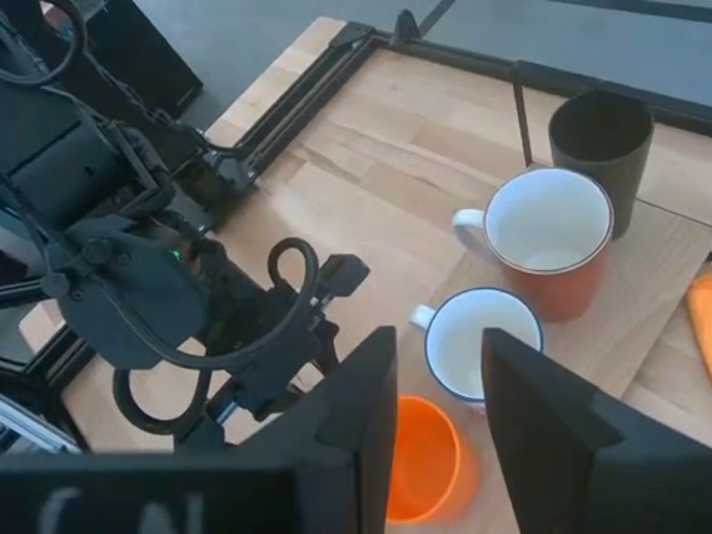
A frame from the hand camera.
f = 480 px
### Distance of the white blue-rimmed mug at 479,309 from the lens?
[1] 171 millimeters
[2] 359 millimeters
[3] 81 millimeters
2

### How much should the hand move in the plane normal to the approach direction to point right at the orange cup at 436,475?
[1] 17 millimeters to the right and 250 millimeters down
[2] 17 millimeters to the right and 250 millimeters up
1

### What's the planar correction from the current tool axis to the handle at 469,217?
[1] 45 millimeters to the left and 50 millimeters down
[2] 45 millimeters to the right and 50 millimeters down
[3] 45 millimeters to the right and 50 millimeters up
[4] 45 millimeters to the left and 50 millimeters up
2

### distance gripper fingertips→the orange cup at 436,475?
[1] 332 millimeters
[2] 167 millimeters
1

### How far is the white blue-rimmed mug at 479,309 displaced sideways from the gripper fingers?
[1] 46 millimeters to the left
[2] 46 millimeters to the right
2

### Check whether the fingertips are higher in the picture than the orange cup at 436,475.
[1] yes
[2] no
1

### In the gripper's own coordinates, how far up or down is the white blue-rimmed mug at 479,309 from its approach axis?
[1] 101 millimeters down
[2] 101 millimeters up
1

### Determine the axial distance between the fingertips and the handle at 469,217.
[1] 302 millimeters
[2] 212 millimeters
1

